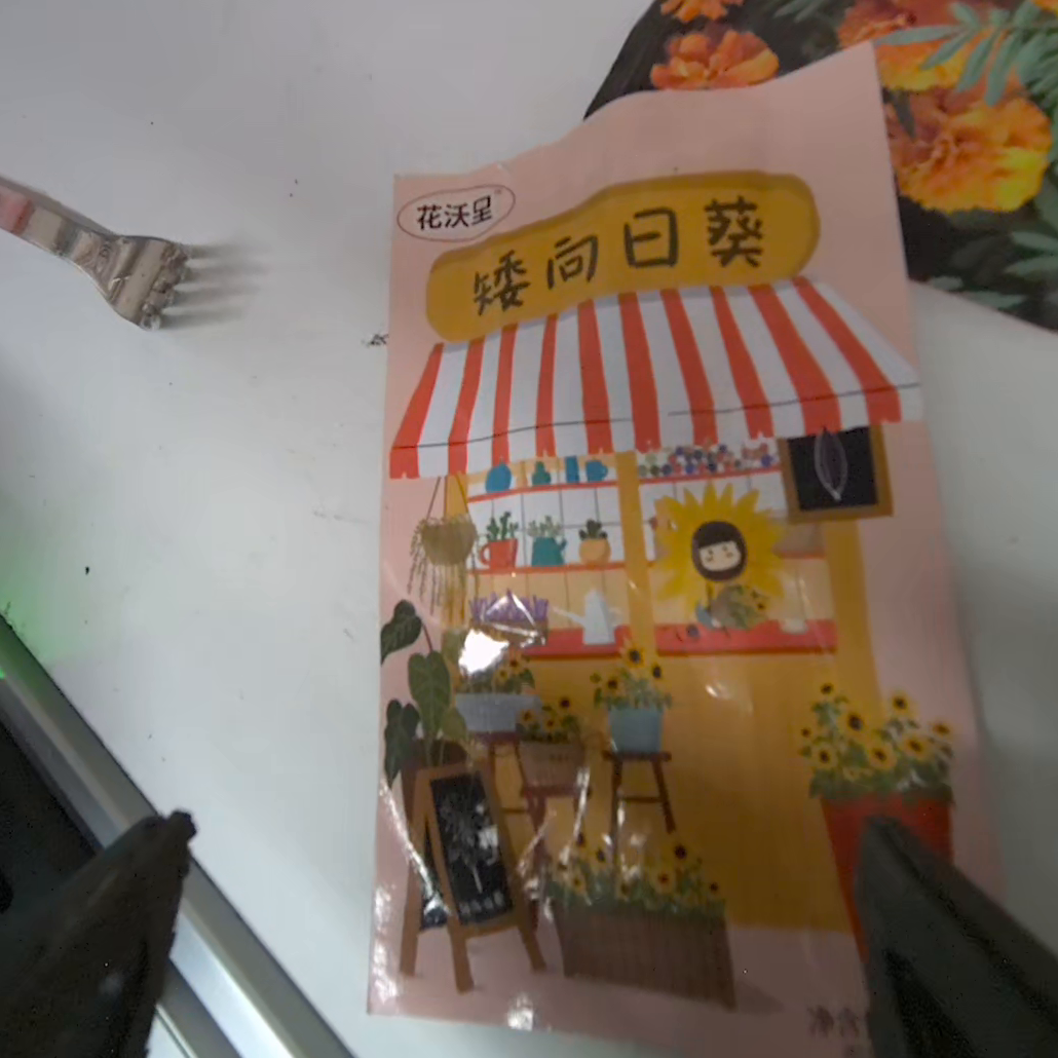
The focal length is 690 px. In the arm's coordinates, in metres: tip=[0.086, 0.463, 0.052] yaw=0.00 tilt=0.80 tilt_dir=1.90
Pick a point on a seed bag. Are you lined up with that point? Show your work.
Seed bag: at (651, 538)
Where the gripper would land, going straight down: (581, 800)
Offset right in the image ≈ 0.016 m
Offset up in the image ≈ 0.046 m
Image right, in the arm's axes = (cos(yaw), sin(yaw)) = (cos(0.00), sin(0.00)) = (1.000, 0.000)
Image up, in the arm's axes = (-sin(yaw), cos(yaw)) = (0.000, 1.000)
Move = offset right · image right + offset up · image up = 0.016 · (1.000, 0.000) + 0.046 · (0.000, 1.000) = (0.016, 0.046) m
New position = tip + move = (0.086, 0.463) + (0.016, 0.046) = (0.102, 0.509) m
Length of the move = √(0.016² + 0.046²) = 0.049 m
Lined up (within 0.02 m)? 0.049 ≥ 0.02, so no
